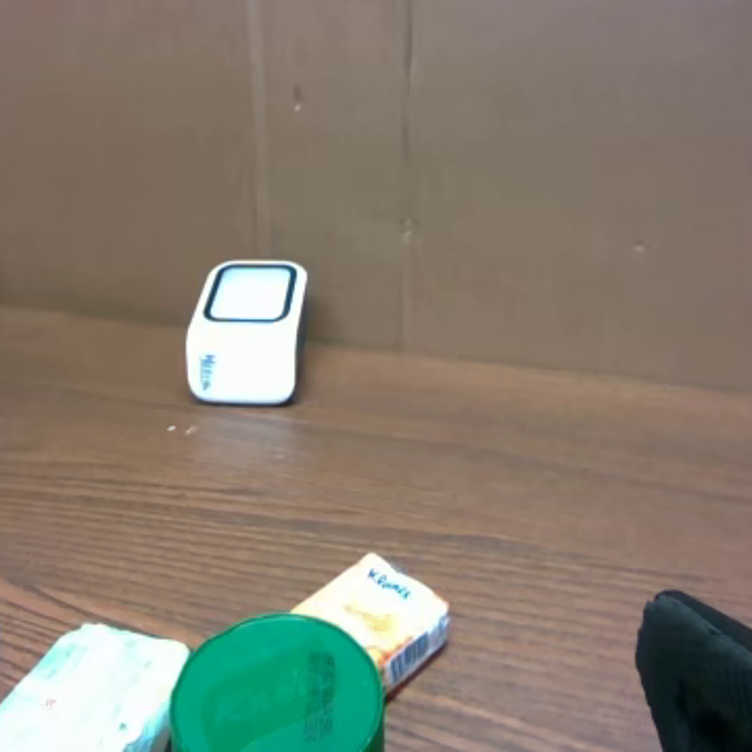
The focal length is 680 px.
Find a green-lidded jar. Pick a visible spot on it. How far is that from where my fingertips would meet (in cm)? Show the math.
Where the fingertips would meet: pixel (316, 621), depth ≈ 9.5 cm
Green-lidded jar: pixel (278, 692), depth ≈ 20.6 cm
Forward = object depth - fingertip depth = 20.6 - 9.5 = 11.1 cm
Right of the fingertips ≈ -1.2 cm
Down from the fingertips ≈ 6.3 cm
Straight-line distance = √(forward² + right² + down²) = √(11.1² + (-1.2)² + 6.3²) = 12.8 cm
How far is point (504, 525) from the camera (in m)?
0.41
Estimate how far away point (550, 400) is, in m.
0.55
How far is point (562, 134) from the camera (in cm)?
52.8
